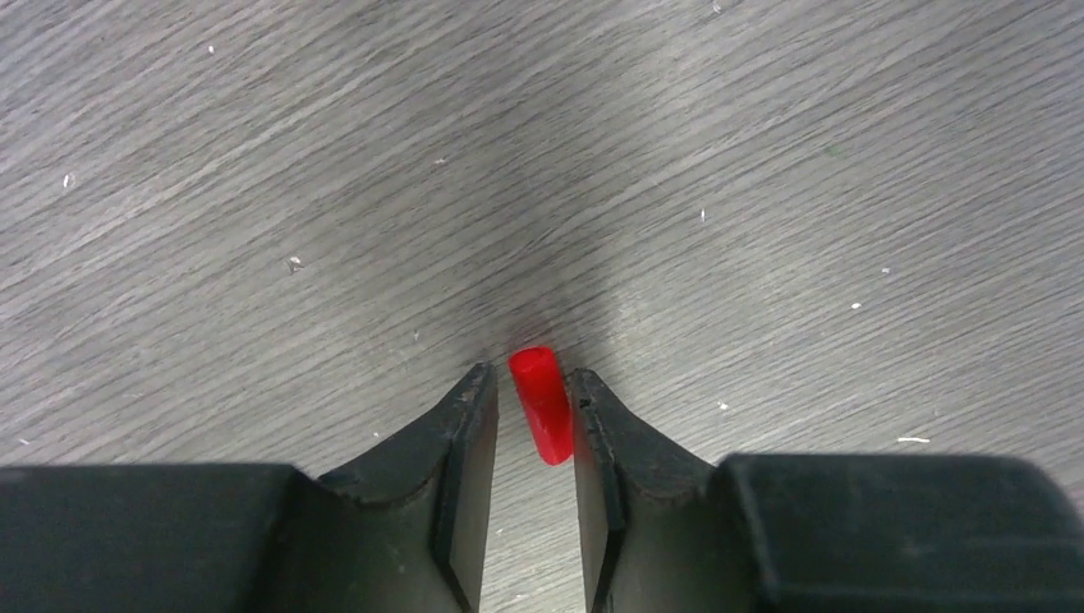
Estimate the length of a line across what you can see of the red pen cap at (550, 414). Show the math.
Physical span ≈ 3.4 cm
Edge pixels: (527, 347), (566, 460)
Span in the image = √((566 - 527)² + (460 - 347)²) = 120 px
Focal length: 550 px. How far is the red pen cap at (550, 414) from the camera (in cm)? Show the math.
Distance from the camera = focal length · physical span / span in the image = 550 · 3.4 / 120 = 15.6 cm
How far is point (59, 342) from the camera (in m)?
0.14
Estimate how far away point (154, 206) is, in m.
0.13
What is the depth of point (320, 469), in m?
0.16
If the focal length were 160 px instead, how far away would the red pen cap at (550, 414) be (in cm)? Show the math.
Distance from the camera = focal length · physical span / span in the image = 160 · 3.4 / 120 = 4.5 cm
